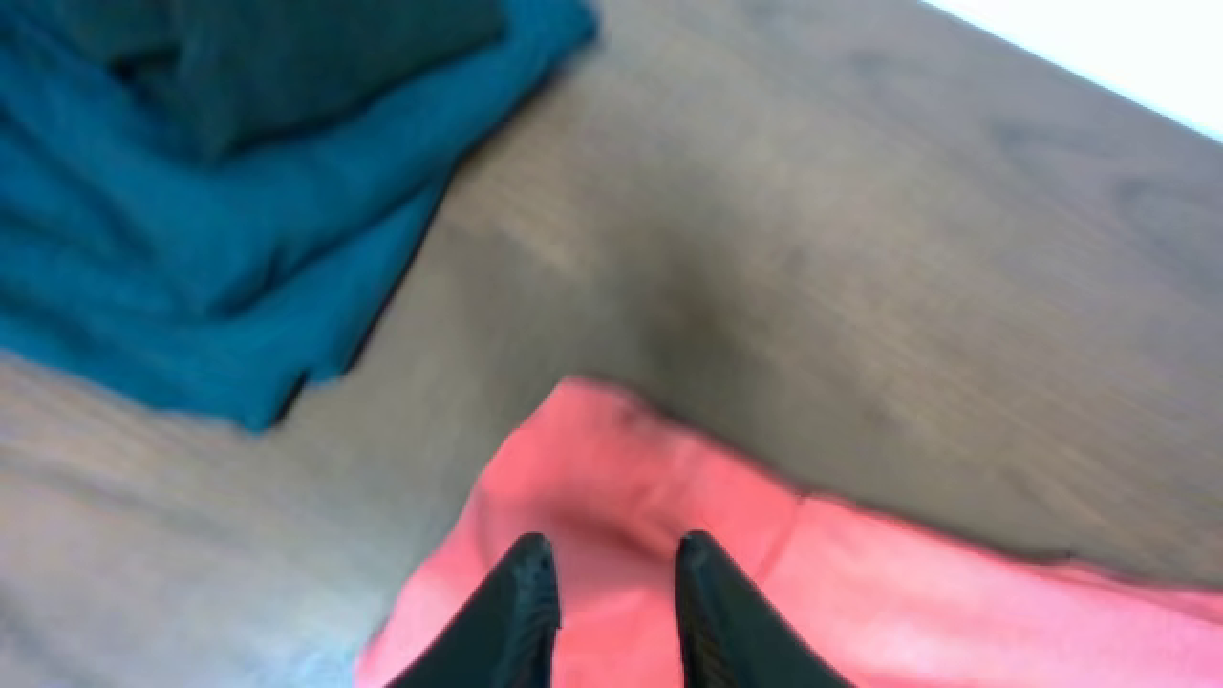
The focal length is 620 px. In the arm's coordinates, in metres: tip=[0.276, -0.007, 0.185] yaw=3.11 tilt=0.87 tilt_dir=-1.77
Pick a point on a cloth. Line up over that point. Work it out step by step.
Cloth: at (920, 612)
Spot straight below the gripper: (525, 590)
Error right in the picture: about 0.177 m
Error up in the picture: about -0.007 m
Picture right, in the arm's axes = (cos(yaw), sin(yaw)) = (cos(3.11), sin(3.11)) = (-1.000, 0.032)
Picture up, in the arm's axes = (-sin(yaw), cos(yaw)) = (-0.032, -1.000)
Move = error right * picture right + error up * picture up = 0.177 * (-1.000, 0.032) + (-0.007) * (-0.032, -1.000) = (-0.177, 0.013) m
New position = tip + move = (0.276, -0.007) + (-0.177, 0.013) = (0.099, 0.006) m
Distance to move = sqrt((-0.177)^2 + 0.013^2) = 0.177 m
Lined up to begin with (within 0.02 m)? 0.177 >= 0.02, so no
